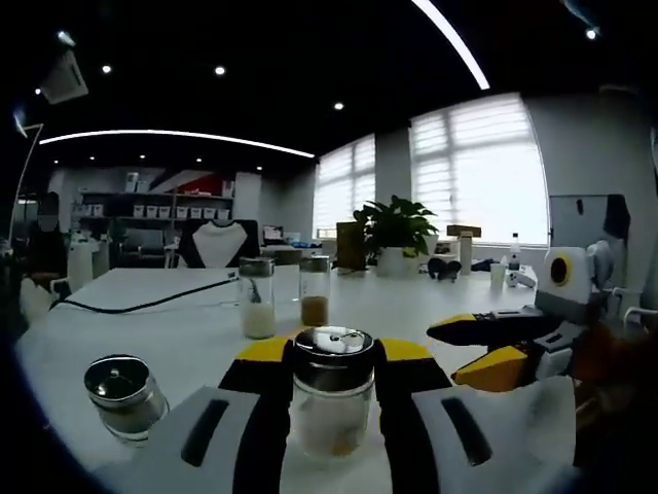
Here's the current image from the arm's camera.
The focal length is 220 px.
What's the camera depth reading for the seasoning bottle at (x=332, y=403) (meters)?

It's 0.09 metres away.

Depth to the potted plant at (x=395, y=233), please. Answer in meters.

Its depth is about 0.93 metres.

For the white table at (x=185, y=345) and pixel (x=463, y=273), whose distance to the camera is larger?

It's pixel (x=463, y=273).

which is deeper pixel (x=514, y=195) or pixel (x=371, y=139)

Pixel (x=371, y=139).

